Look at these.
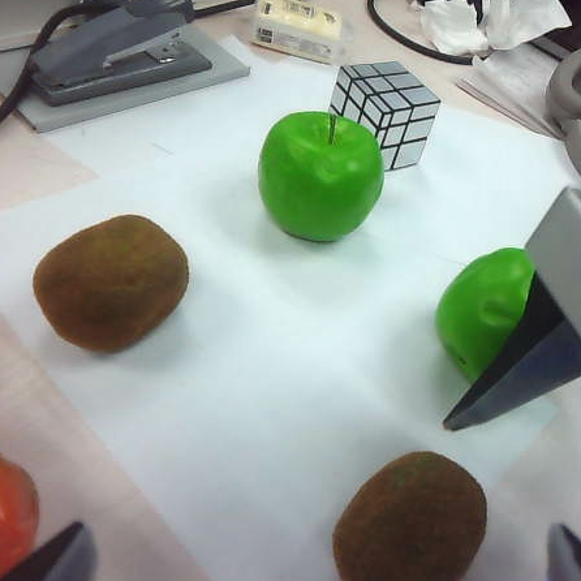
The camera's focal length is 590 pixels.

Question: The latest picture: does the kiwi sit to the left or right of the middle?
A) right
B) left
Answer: B)

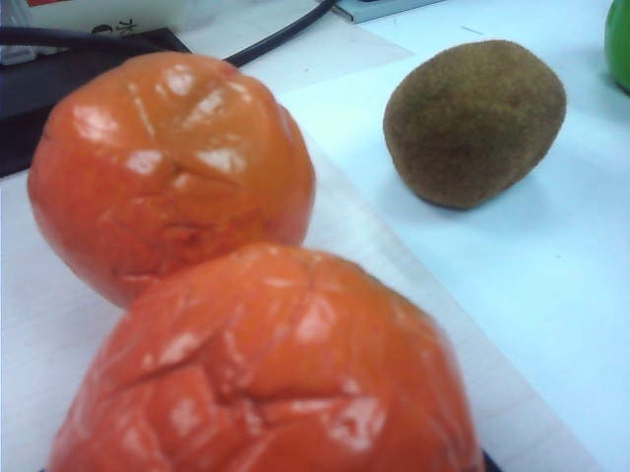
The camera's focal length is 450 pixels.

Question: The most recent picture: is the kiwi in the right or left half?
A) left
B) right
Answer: B)

